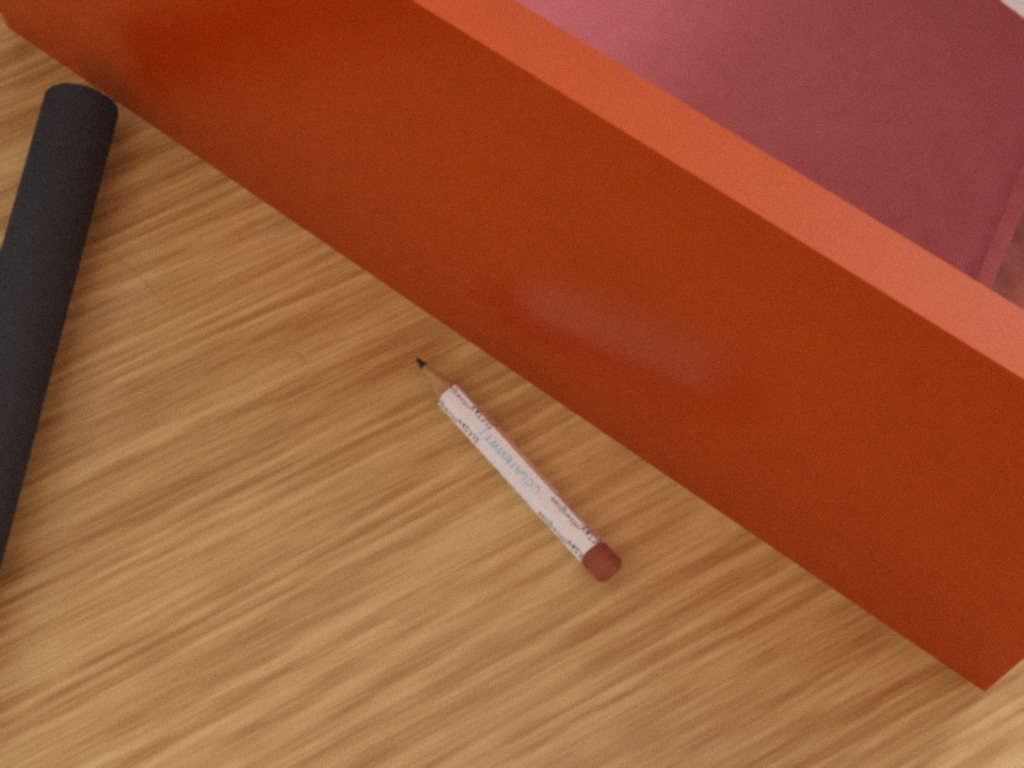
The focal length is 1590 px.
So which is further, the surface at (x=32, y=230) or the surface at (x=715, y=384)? surface at (x=32, y=230)
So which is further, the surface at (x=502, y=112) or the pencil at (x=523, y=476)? pencil at (x=523, y=476)
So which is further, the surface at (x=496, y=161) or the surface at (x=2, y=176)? surface at (x=2, y=176)
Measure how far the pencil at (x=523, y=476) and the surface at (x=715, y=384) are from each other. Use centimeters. 8.8
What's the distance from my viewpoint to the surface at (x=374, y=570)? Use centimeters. 48.5
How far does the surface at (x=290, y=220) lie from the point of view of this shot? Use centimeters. 53.5
